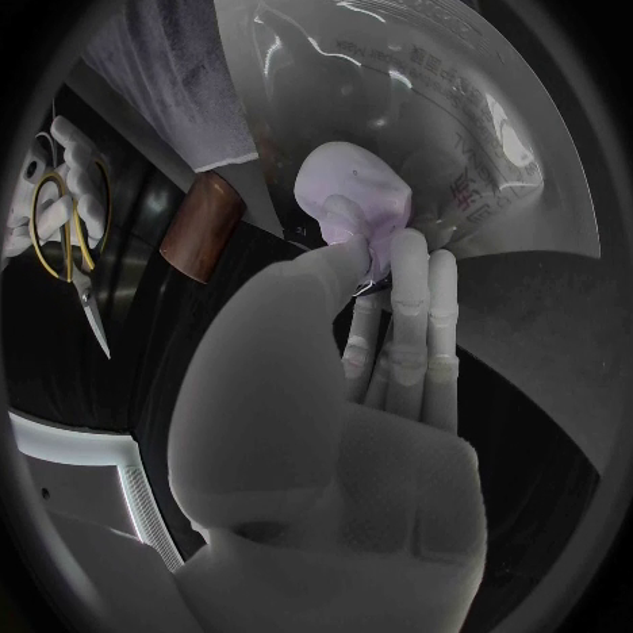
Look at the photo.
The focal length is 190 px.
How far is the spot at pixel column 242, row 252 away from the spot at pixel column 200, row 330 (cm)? Around 39.7 cm, point to point.
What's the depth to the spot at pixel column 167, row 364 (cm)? The camera is 94.7 cm from the spot at pixel column 167, row 364.
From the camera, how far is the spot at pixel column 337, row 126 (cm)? Approximately 6.0 cm.
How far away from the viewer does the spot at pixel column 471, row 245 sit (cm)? The depth is 6.4 cm.
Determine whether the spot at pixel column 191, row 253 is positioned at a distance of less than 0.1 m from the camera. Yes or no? No
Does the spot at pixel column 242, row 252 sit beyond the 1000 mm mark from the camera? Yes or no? No
